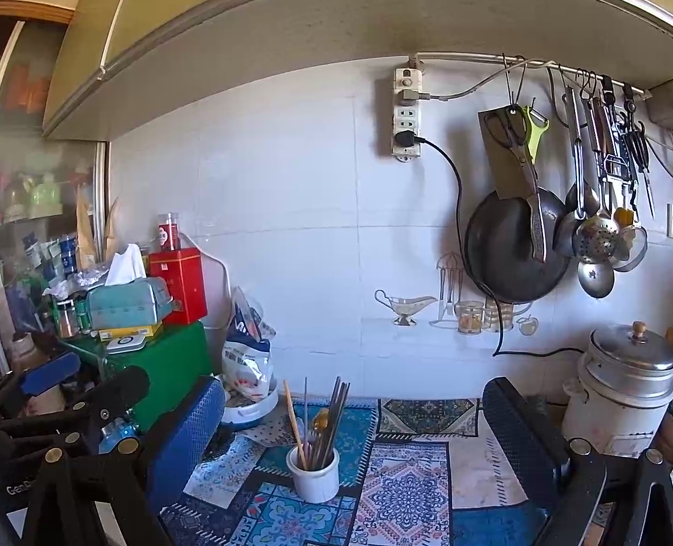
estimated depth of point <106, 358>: 52 cm.
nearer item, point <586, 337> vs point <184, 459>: Point <184, 459>.
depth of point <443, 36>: 42 cm.
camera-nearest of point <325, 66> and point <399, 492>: Point <399, 492>.
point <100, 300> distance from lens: 59 cm.
